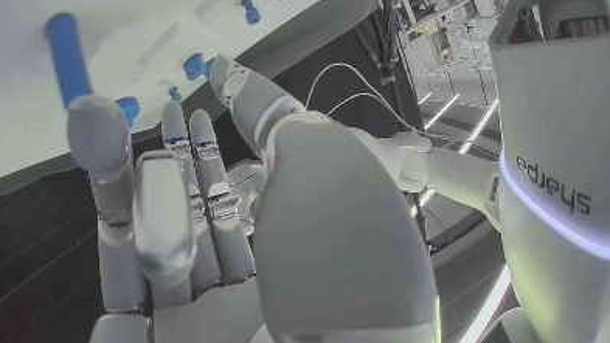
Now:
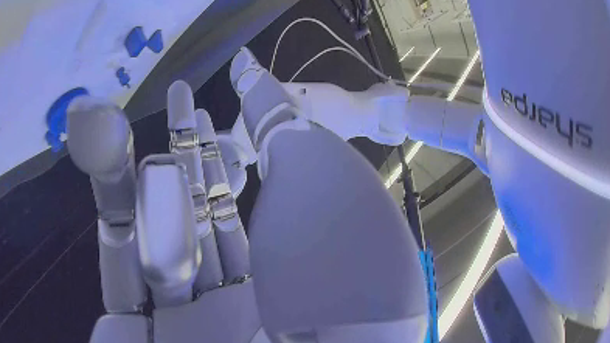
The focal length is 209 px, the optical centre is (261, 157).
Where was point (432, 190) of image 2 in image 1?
[442, 238]
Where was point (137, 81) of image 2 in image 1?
[180, 100]
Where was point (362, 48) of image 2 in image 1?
[387, 95]
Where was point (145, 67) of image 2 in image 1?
[192, 89]
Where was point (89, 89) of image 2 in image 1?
[139, 100]
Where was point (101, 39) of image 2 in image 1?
[164, 59]
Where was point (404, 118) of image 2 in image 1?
[424, 168]
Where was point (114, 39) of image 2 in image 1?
[176, 61]
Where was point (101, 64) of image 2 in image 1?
[157, 80]
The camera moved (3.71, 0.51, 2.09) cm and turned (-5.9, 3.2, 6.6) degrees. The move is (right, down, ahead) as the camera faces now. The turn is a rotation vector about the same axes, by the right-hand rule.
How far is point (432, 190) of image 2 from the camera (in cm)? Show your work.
Same point in image 1: (442, 238)
Lens distortion: too large to triangulate
Estimated depth: about 287.3 cm
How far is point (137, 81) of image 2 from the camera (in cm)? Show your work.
Same point in image 1: (180, 100)
Lens distortion: too large to triangulate
Estimated depth: about 30.7 cm
